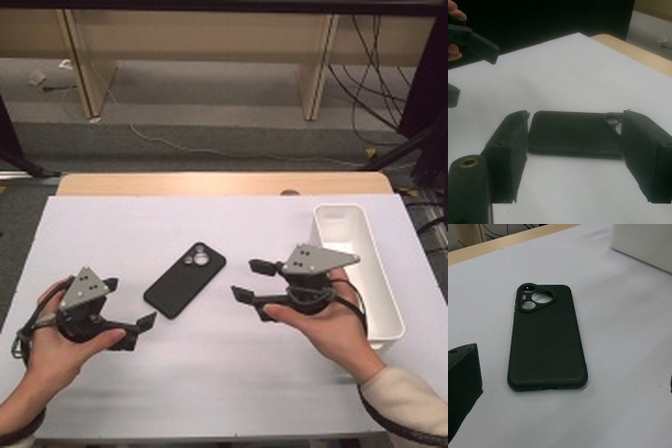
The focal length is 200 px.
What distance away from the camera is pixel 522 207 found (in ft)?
0.685

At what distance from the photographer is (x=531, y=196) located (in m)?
0.218

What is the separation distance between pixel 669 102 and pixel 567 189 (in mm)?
230

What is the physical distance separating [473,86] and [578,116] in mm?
215

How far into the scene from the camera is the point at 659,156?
70mm

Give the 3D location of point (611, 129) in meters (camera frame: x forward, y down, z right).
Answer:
(0.278, 0.024, 0.071)

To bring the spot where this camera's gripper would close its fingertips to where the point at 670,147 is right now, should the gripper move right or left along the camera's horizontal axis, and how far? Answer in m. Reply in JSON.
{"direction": "right", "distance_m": 0.030}

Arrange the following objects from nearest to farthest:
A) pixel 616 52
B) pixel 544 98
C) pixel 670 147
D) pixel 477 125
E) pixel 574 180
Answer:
pixel 670 147 < pixel 574 180 < pixel 477 125 < pixel 544 98 < pixel 616 52

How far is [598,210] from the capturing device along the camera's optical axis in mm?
205

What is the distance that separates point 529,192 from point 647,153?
17.5 centimetres

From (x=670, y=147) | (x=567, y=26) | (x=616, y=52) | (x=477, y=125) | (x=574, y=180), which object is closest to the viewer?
(x=670, y=147)

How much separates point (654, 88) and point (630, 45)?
22.9cm

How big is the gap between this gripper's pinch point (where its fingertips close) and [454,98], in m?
0.124

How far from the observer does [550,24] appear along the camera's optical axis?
45.62 inches

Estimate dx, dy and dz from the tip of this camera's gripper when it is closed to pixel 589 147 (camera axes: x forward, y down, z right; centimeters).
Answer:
(14.3, 3.8, 3.0)

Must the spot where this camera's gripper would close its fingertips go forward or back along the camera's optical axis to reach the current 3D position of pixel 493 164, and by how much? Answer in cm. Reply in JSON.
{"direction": "back", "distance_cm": 4.3}

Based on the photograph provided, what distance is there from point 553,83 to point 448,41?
0.193 meters

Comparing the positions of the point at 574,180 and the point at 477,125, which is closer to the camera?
the point at 574,180

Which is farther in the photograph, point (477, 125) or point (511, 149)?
point (477, 125)

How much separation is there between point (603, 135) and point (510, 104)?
16.4cm

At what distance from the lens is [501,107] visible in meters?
0.335

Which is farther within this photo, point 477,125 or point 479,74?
point 479,74

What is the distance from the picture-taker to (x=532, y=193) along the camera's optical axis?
0.723ft

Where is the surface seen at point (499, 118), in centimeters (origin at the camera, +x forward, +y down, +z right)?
(31.5, 0.9, -9.5)

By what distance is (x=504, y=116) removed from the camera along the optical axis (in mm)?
318

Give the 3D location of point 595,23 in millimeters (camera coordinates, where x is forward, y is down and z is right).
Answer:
(1321, -581, 228)

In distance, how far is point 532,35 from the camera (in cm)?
112.0
